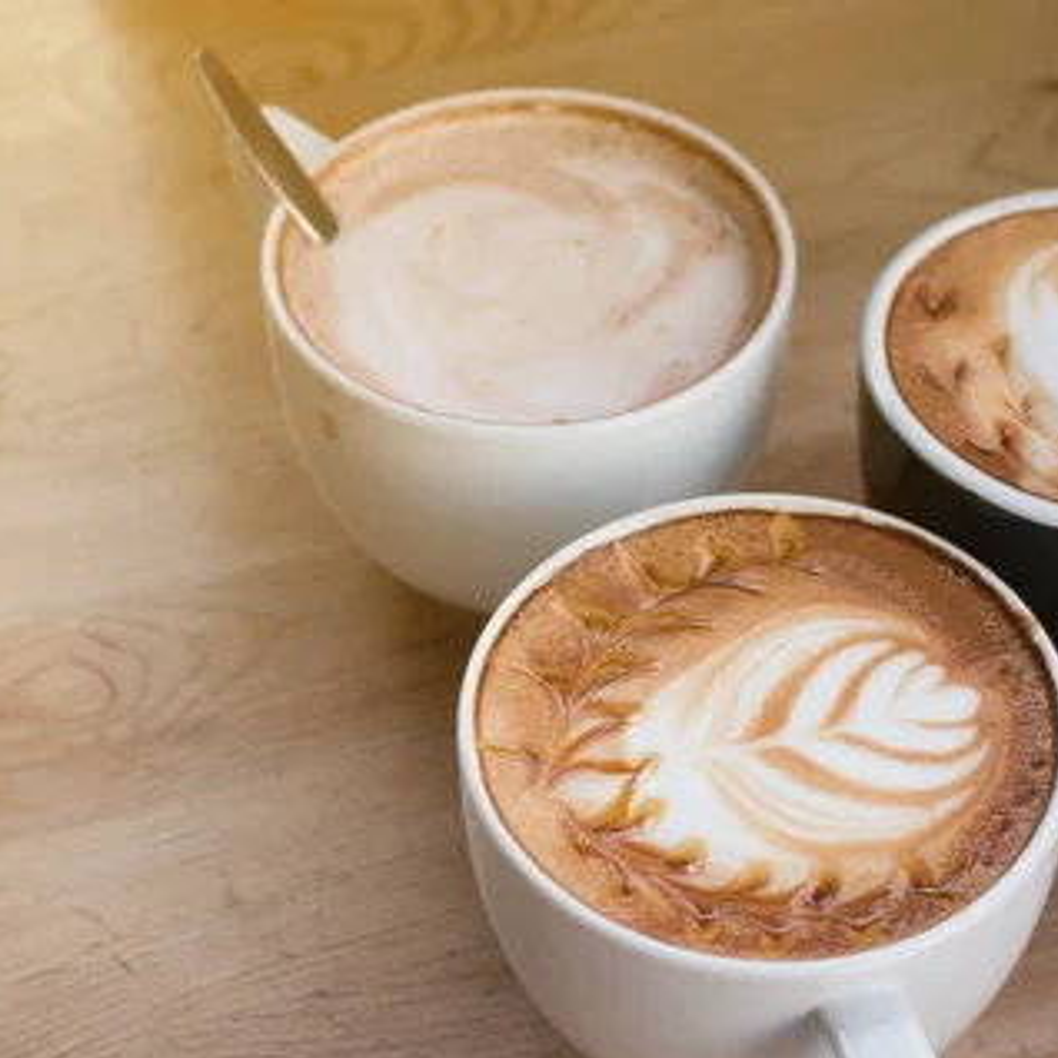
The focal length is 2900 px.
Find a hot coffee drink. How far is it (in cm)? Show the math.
Position in the image: (770, 730)
Edges: (477, 716), (1056, 743)
Size in the image = √((1056 - 477)² + (743 - 716)²) = 580 px
Real size ≈ 9.5 cm
Depth = focal length · real size / size in the image = 2900 · 9.5 / 580 = 47.5 cm
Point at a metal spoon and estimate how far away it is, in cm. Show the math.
Position in the image: (267, 151)
Edges: (197, 54), (331, 237)
Size in the image = √((331 - 197)² + (237 - 54)²) = 227 px
Real size ≈ 4.4 cm
Depth = focal length · real size / size in the image = 2900 · 4.4 / 227 = 56.2 cm
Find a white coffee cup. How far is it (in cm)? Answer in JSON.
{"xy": [750, 1003], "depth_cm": 44.1}
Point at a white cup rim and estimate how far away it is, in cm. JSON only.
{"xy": [770, 966], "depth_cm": 43.6}
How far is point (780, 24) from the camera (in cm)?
73.0
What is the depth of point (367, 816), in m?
0.54
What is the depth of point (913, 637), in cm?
49.0
